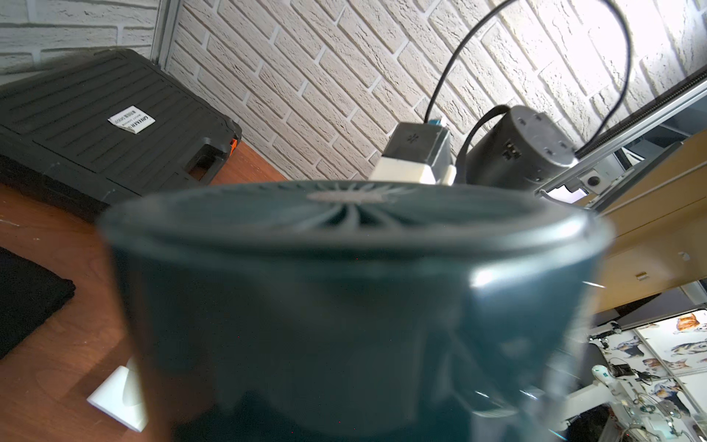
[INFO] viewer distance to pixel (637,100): 21.9 in
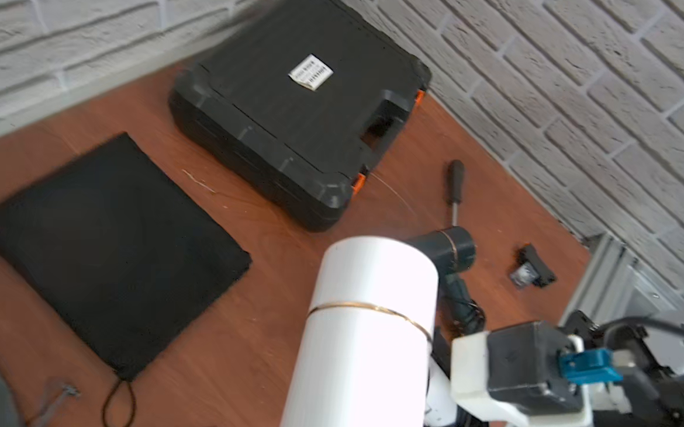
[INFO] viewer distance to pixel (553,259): 28.4 in
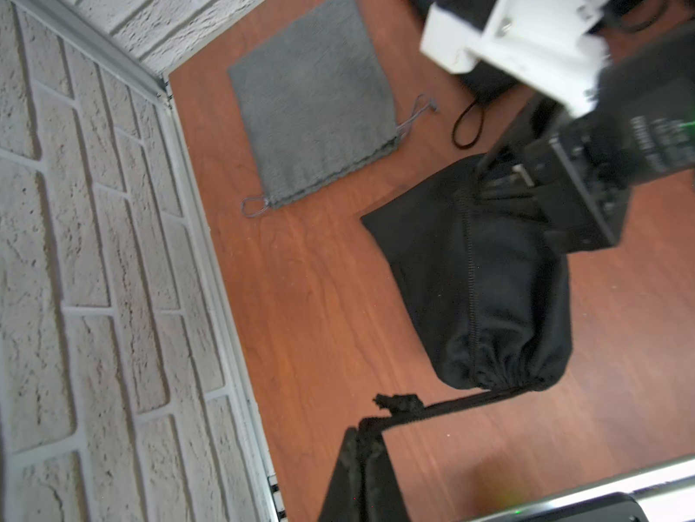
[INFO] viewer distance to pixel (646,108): 4.8 in
